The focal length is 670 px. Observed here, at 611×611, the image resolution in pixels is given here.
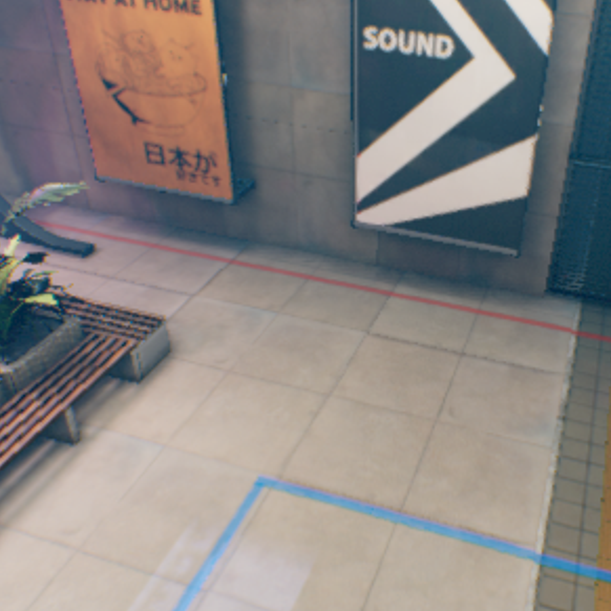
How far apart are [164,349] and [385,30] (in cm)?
537

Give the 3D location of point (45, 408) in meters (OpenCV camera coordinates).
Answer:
(-2.88, 1.15, 8.44)

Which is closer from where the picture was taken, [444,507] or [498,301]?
[444,507]

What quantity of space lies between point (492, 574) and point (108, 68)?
9263 mm

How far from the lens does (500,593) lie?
21.7 feet

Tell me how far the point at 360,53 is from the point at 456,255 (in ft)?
12.4

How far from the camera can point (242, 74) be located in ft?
36.5

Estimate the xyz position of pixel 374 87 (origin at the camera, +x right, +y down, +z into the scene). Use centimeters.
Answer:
(103, -310, 934)

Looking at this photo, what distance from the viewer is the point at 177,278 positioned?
39.0 ft

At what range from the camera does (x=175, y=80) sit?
10.7 metres

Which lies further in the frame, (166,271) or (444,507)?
(166,271)

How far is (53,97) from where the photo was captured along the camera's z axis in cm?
1307

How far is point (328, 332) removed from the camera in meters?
10.4

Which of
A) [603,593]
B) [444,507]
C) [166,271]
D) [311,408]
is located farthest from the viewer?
[166,271]

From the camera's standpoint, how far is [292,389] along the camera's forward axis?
30.7 ft

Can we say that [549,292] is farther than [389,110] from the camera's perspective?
Yes

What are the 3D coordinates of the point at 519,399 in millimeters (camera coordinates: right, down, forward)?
(2957, 1283, 8868)

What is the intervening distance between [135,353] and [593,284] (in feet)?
23.3

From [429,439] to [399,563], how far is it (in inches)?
70.7

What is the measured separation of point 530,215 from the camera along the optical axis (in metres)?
10.2

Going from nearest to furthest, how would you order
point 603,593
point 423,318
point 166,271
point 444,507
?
point 603,593, point 444,507, point 423,318, point 166,271

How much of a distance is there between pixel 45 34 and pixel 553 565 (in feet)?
38.1

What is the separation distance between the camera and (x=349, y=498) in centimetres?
775
